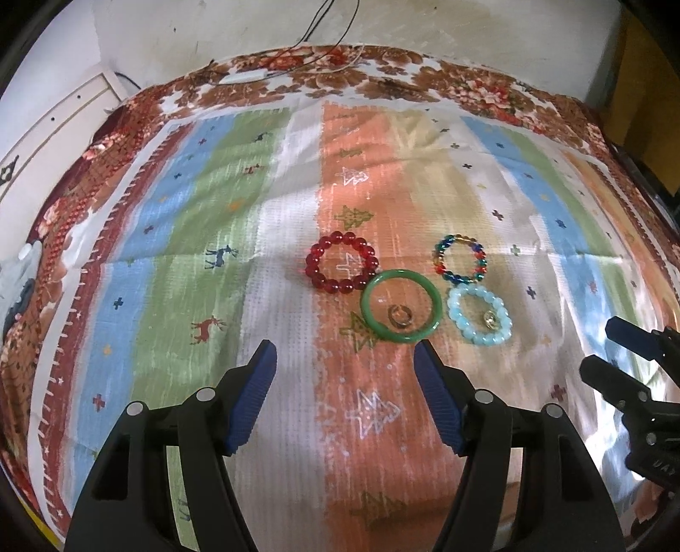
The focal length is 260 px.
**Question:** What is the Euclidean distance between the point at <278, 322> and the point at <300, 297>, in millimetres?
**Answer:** Around 30 millimetres.

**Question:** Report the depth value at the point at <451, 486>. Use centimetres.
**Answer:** Around 14.3 centimetres.

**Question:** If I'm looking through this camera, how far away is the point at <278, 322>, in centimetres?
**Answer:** 21.6 centimetres, roughly.

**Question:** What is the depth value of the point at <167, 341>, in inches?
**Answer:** Depth: 7.8 inches.

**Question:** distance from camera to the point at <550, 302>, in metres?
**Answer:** Approximately 0.228 metres.

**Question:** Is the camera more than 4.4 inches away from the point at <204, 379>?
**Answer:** Yes

